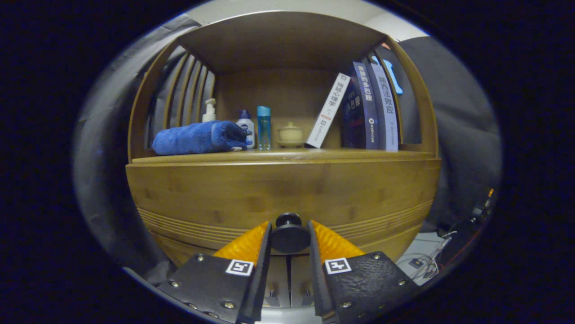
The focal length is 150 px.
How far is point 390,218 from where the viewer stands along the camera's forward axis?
16.1 centimetres

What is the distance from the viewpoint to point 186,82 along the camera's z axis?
0.804 feet

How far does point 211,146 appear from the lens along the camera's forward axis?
20.0 cm

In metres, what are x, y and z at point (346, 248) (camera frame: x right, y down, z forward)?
(0.040, 0.067, 0.086)

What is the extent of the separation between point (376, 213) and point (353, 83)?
1.161ft

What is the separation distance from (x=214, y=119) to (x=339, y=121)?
1.349 feet

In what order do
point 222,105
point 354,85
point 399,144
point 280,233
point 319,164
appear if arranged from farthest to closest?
point 222,105 → point 354,85 → point 399,144 → point 319,164 → point 280,233

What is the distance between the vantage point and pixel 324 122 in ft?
1.08

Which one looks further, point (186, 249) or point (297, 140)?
point (297, 140)

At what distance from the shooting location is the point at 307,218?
147mm

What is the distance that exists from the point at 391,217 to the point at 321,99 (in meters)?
0.49

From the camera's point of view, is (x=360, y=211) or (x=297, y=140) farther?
(x=297, y=140)

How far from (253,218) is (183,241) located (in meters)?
0.13

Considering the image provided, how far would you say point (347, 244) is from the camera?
9.2 centimetres

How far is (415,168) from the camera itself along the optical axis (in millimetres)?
151

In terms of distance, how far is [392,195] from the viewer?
0.504ft

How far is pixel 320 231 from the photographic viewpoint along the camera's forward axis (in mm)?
120

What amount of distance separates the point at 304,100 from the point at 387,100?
1.014 feet

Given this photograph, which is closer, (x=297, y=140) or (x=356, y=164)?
(x=356, y=164)

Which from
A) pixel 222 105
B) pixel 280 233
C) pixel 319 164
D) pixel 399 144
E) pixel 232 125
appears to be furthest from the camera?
pixel 222 105

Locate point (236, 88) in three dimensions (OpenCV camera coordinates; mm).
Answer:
(-204, -338, 444)

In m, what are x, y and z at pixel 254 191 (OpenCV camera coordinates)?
(-0.036, 0.026, 0.139)

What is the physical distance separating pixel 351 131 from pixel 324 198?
310 millimetres
